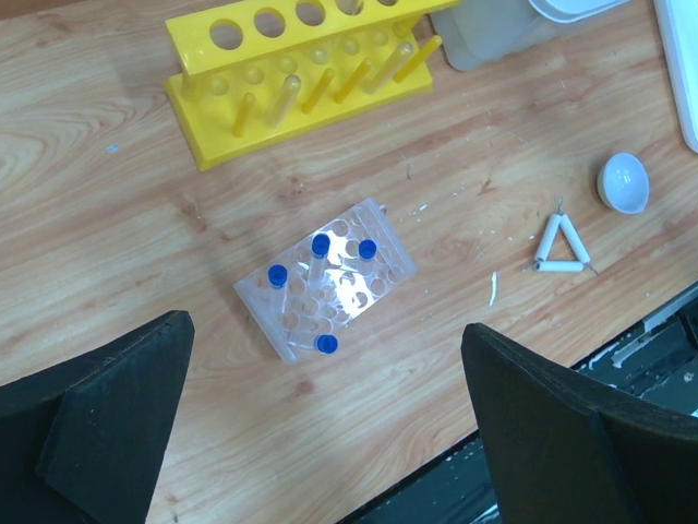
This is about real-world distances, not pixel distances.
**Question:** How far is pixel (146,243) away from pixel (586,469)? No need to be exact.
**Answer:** 35 cm

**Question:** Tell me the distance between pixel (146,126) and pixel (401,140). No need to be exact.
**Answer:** 23 cm

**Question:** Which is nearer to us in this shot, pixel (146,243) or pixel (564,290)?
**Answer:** pixel (146,243)

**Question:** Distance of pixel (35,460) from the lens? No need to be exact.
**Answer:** 7 cm

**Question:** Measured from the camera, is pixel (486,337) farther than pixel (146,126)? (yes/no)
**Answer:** no

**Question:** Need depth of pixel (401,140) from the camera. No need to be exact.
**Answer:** 45 cm

